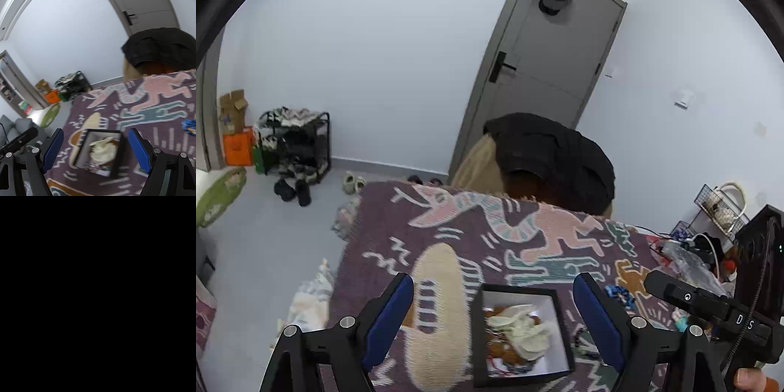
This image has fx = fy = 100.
1. Distance, pixel (144, 22) to pixel (97, 34) (meters)?
It's about 0.75 metres.
2. Is pixel (20, 35) at less than 0.7 metres from the camera?
no
3. Tell me the distance between the camera and pixel (73, 38). I need it in meters.
Pixel (73, 38) sits about 1.44 metres away.
4. Relative to the camera, is pixel (97, 34) nearer than pixel (81, 61)?
yes
5. Does pixel (144, 22) or pixel (179, 87) sit farther from the camera?
I'd go with pixel (144, 22).
6. How far does the camera sit from pixel (38, 61) (meters)?
Depth: 1.88 metres.
